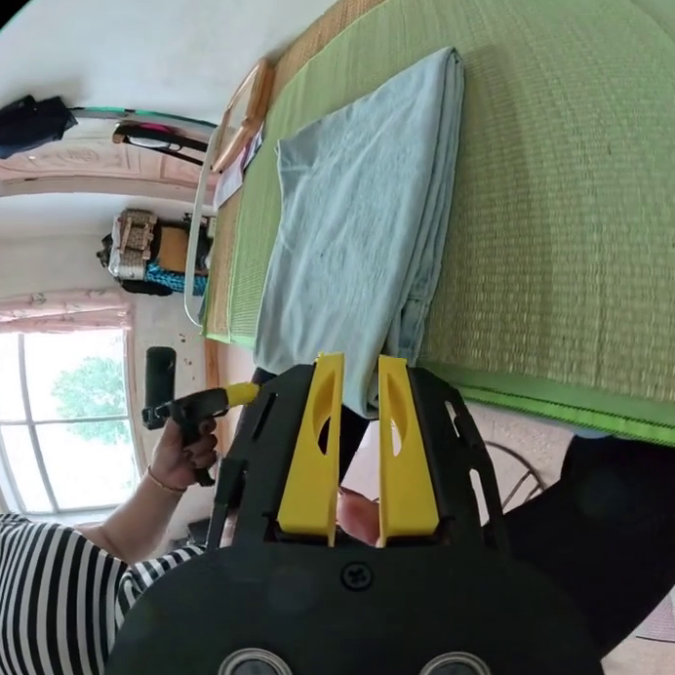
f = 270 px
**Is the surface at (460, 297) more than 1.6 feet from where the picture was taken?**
no

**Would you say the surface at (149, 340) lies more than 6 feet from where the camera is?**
yes

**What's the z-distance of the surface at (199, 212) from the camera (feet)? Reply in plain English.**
The depth of the surface at (199, 212) is 4.0 feet.

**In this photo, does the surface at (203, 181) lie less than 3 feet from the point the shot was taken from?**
no

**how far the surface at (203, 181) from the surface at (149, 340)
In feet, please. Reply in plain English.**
The distance separating the surface at (203, 181) and the surface at (149, 340) is roughly 9.8 feet.

